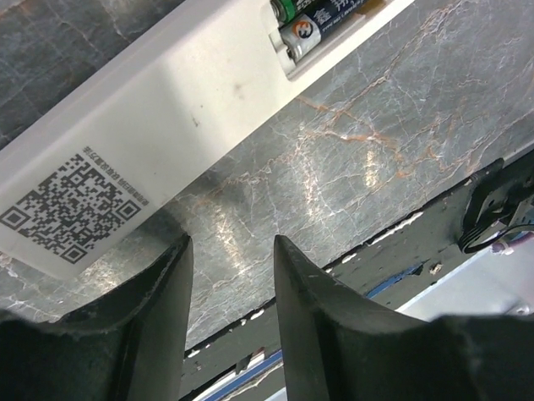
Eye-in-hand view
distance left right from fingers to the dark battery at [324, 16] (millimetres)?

26 mm to the right.

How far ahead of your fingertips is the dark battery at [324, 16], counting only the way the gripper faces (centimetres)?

2.2 cm.

